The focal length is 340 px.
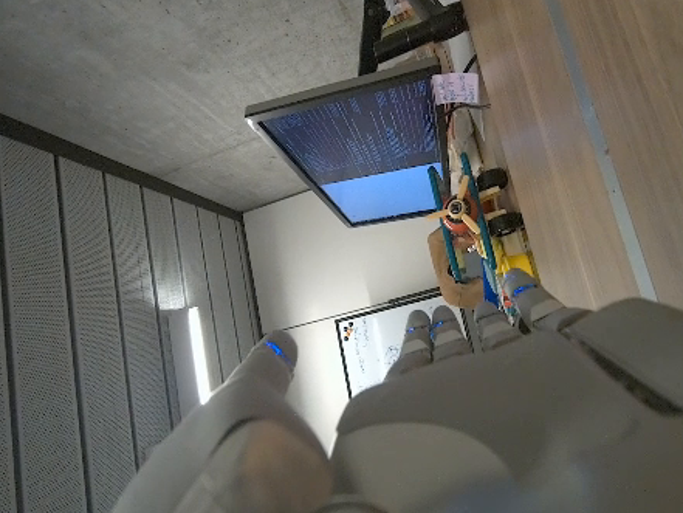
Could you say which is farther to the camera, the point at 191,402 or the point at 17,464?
the point at 191,402

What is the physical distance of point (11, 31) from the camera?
3.576ft

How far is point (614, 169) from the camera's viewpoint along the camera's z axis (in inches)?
8.60

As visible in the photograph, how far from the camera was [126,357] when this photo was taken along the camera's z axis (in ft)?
5.086

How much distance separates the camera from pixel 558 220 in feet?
1.115

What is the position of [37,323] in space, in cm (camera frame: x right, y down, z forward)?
(-104.2, 21.6, 129.3)

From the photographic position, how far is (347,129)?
2.341 feet

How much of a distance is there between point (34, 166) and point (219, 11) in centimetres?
93.1

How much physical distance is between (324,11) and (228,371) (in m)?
1.757

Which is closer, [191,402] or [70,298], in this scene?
[70,298]

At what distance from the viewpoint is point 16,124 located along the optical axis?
56.19 inches

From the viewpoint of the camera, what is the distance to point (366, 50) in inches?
31.36

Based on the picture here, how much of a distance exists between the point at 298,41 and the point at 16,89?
95.4cm

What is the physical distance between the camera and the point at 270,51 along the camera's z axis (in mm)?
1311

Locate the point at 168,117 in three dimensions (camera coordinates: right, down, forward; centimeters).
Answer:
(-71.9, -53.7, 154.9)

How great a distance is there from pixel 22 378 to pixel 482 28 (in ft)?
5.132

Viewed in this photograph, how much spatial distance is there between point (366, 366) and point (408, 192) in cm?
127.2

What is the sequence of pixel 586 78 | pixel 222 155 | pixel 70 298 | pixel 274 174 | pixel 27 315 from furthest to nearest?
pixel 274 174, pixel 222 155, pixel 70 298, pixel 27 315, pixel 586 78

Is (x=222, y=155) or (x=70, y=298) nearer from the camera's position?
(x=70, y=298)

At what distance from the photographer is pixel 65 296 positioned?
1.403 meters

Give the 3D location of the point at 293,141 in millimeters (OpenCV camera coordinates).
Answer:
(-96, -222, 749)

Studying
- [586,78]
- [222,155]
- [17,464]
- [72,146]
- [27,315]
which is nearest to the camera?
[586,78]

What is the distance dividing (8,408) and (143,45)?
1.128 m
